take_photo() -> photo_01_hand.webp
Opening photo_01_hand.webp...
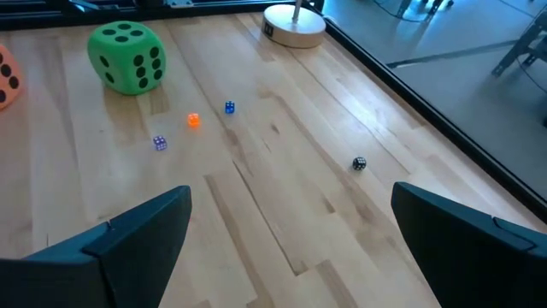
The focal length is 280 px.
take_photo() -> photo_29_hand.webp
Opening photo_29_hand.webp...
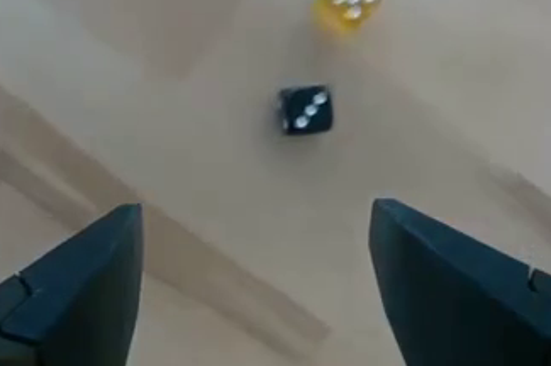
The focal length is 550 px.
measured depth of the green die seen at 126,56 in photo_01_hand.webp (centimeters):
37.4
